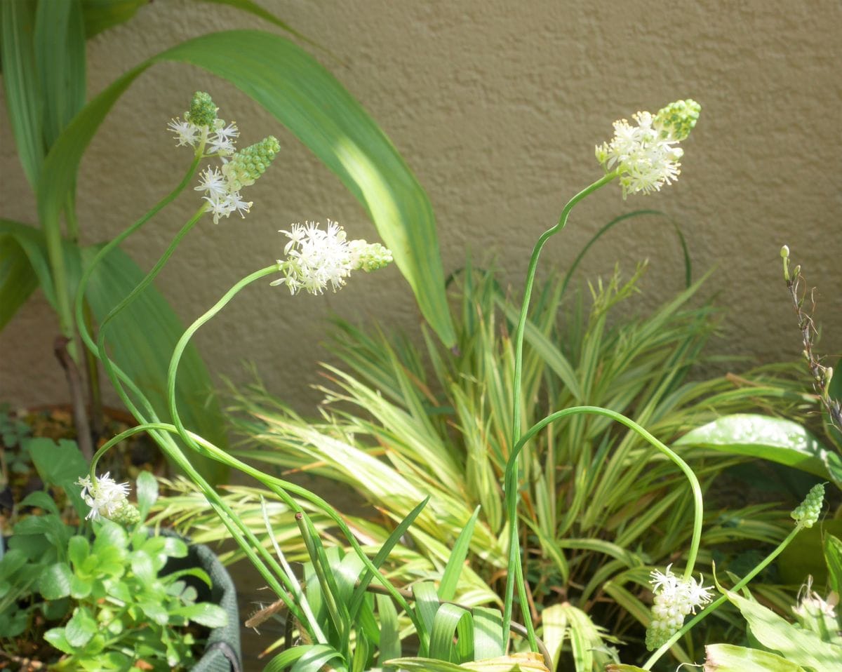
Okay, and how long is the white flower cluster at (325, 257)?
It's 4.3 centimetres long.

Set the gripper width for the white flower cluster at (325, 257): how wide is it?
roughly 2.6 centimetres

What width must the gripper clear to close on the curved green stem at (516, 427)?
Around 0.3 centimetres, I'd say.

